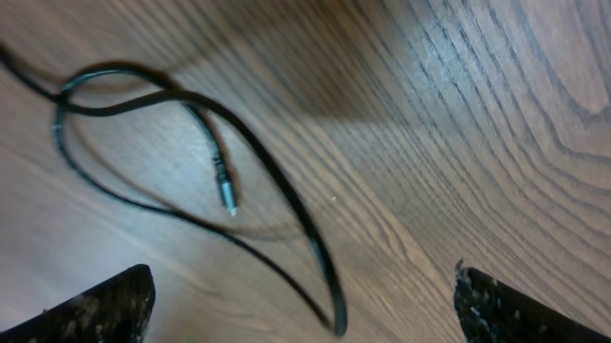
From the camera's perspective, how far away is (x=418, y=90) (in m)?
0.159

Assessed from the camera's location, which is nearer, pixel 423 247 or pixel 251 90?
pixel 251 90

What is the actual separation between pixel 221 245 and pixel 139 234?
0.063 meters

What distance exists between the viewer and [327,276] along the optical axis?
24.2cm

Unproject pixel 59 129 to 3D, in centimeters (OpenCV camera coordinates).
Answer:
(-15.2, -2.7, 18.8)

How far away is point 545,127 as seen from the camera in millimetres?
162

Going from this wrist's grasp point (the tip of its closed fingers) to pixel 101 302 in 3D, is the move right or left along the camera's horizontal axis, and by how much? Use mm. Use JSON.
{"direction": "left", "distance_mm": 47}

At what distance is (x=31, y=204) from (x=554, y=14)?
1.110ft

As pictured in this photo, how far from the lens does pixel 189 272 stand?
25.5 cm

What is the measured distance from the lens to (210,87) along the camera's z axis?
168mm

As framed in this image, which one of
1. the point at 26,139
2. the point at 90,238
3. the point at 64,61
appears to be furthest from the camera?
the point at 90,238

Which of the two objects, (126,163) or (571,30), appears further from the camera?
(126,163)

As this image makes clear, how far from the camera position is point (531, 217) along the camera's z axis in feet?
0.638

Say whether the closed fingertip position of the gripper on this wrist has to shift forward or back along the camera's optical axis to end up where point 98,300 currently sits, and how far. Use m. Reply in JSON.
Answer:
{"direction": "back", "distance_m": 0.025}

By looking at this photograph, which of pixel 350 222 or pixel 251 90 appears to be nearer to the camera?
pixel 251 90

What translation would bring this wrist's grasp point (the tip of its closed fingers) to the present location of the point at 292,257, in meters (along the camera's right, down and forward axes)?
(-0.010, 0.031, 0.139)

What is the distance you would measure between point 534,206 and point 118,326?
0.723ft

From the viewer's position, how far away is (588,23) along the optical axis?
0.445 feet

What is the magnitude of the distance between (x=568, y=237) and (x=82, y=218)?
34.2cm

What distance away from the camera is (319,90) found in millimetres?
163

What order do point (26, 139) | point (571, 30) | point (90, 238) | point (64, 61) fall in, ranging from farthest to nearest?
1. point (90, 238)
2. point (26, 139)
3. point (64, 61)
4. point (571, 30)

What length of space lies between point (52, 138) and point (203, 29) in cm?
12.8

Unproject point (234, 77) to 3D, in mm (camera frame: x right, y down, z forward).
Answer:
(-38, -50, 164)

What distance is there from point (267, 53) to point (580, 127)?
167 millimetres

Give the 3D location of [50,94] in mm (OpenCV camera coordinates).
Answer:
(-148, -45, 177)

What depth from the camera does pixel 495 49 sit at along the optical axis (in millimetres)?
145

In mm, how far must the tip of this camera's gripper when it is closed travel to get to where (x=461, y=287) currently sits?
47
